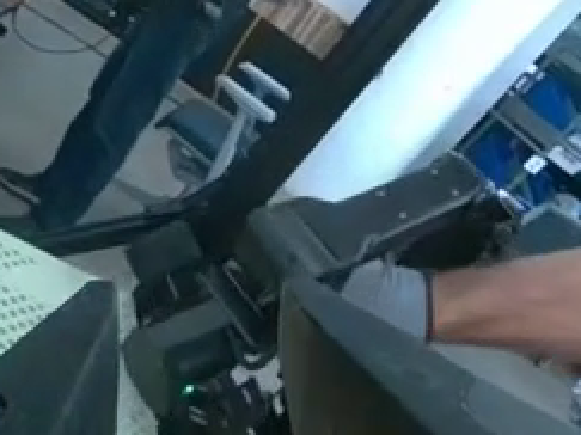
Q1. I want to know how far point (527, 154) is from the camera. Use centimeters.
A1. Maybe 486.1 centimeters.

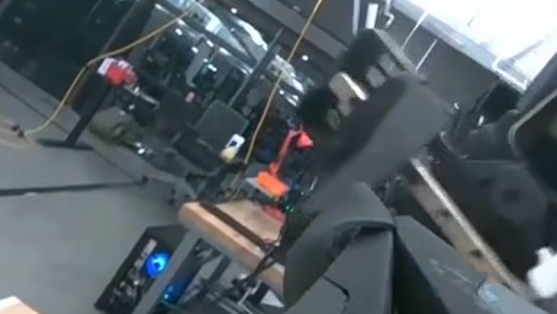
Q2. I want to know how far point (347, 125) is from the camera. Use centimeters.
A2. Maybe 18.6 centimeters.

